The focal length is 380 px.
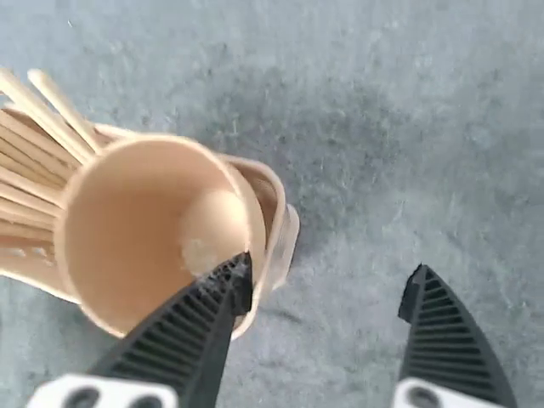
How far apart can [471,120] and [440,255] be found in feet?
0.366

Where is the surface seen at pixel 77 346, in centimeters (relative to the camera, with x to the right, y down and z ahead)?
(-16.5, 12.7, 33.6)

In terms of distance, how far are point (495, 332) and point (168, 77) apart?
1.127 ft

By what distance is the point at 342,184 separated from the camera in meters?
0.321

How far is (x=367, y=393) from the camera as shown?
11.70 inches

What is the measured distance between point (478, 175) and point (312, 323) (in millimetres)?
176

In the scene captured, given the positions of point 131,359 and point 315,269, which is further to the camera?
point 315,269

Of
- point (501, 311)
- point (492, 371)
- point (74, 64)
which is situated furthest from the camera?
point (74, 64)

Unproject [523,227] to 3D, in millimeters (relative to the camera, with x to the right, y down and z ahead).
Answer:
(196, 21, 297)

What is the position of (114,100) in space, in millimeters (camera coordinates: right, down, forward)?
(-144, -93, 362)

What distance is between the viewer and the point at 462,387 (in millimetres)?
80

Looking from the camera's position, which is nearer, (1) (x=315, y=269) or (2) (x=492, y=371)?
(2) (x=492, y=371)

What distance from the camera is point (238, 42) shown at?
350mm

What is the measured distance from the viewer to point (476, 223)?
302mm

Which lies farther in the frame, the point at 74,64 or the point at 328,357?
the point at 74,64

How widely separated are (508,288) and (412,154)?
0.125m

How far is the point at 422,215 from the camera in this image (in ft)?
1.013

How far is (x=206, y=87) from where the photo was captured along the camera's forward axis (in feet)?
1.148

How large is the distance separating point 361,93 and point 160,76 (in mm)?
183

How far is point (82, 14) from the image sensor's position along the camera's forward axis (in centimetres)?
37.9

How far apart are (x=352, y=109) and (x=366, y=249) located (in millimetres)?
118

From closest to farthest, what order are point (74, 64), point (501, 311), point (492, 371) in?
point (492, 371), point (501, 311), point (74, 64)

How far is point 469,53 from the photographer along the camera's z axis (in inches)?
12.52
